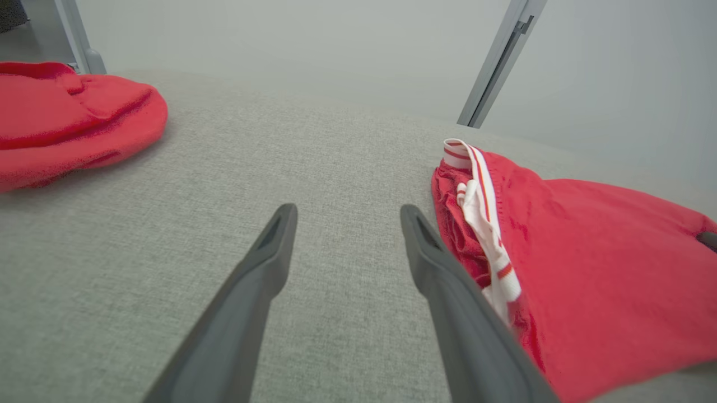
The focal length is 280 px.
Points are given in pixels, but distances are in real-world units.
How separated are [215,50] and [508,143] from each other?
681 mm

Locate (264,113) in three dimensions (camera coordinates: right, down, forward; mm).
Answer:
(-104, -90, 307)

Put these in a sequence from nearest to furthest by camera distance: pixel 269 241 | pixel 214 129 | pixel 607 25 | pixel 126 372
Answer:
pixel 269 241 → pixel 126 372 → pixel 214 129 → pixel 607 25

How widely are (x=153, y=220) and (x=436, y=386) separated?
19.1 centimetres

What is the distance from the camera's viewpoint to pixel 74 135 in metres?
0.19

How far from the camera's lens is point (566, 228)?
0.692 feet

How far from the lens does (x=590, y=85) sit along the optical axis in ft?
1.96

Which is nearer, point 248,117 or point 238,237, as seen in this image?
point 238,237

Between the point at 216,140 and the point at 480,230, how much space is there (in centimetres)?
23.2

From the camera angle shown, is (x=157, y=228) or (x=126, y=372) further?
(x=157, y=228)

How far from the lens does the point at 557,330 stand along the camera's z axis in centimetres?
15.1

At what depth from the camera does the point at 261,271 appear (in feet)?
0.24

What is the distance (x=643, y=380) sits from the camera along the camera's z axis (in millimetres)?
148

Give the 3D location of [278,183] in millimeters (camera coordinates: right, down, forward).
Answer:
(-62, -7, 216)

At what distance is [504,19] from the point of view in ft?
1.79

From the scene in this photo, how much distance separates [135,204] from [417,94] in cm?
61.1

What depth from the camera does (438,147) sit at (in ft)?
1.02

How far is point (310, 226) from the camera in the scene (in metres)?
0.19

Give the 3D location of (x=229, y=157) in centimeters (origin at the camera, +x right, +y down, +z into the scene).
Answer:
(-10.8, -3.0, 23.1)

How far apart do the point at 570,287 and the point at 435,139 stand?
0.20 meters

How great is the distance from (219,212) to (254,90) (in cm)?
23.3

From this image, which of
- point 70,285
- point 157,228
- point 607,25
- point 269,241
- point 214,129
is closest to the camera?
point 269,241

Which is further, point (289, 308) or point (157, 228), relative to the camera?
point (157, 228)
